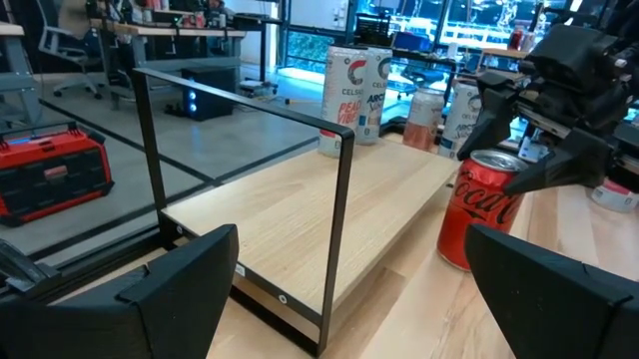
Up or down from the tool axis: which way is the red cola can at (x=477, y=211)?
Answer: down
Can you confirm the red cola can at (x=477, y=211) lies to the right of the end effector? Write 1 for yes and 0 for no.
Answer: 1
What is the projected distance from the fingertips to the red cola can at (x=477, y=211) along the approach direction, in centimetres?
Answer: ~20.0cm
